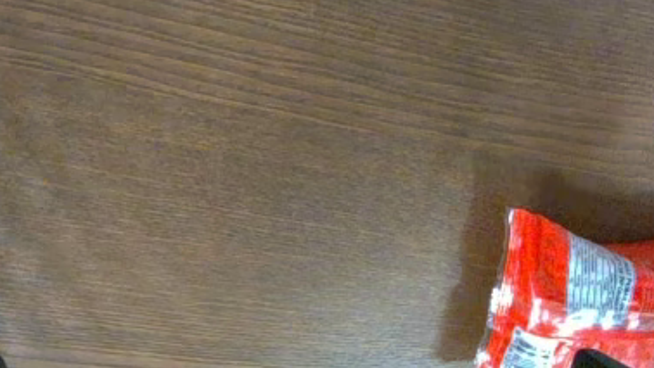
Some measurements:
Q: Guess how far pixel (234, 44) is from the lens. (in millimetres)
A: 280
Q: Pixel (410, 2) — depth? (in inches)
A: 11.4
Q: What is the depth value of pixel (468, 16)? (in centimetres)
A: 29.5
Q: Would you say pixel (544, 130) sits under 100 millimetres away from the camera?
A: no
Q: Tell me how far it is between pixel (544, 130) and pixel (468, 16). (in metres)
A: 0.074
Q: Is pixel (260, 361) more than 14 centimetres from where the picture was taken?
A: yes
